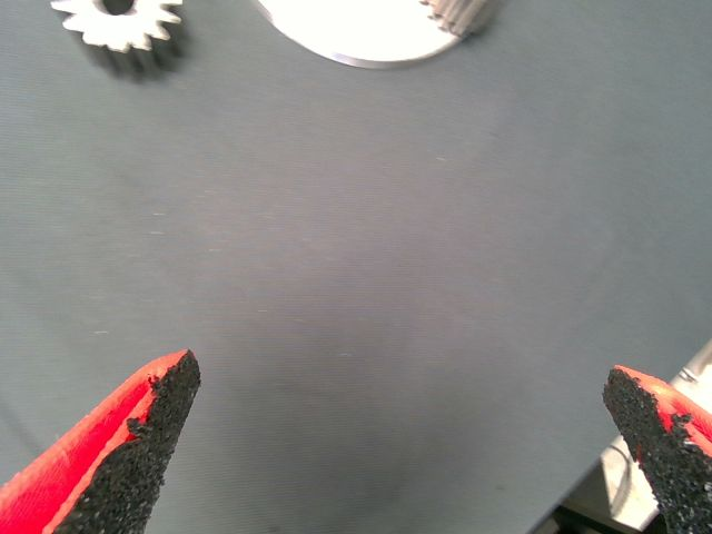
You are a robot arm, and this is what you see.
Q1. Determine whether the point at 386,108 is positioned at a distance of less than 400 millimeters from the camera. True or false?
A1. true

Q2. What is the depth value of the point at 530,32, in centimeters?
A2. 23.3 centimeters

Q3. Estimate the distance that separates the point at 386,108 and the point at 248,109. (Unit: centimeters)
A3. 6.5 centimeters

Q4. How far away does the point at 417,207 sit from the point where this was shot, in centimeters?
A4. 20.9 centimeters

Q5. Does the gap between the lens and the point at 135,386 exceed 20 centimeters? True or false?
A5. false

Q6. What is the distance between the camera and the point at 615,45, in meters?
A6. 0.246 meters

